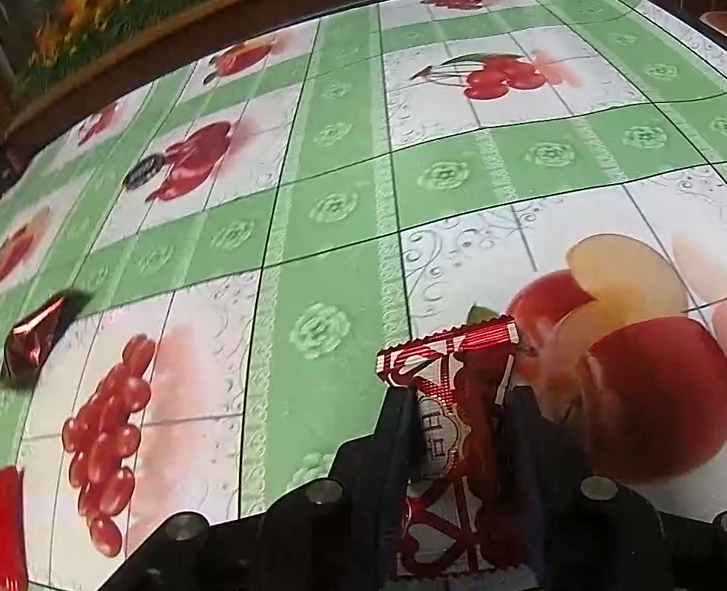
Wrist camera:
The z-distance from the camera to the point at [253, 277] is 0.197 metres.
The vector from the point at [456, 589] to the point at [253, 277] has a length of 0.144 metres.
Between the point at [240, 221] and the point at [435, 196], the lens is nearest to the point at [435, 196].
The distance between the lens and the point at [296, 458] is 0.139 metres.
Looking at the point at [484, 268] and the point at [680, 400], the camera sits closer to the point at [680, 400].
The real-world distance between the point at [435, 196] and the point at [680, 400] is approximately 0.127 metres.
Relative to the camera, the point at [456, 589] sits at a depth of 0.100 metres.
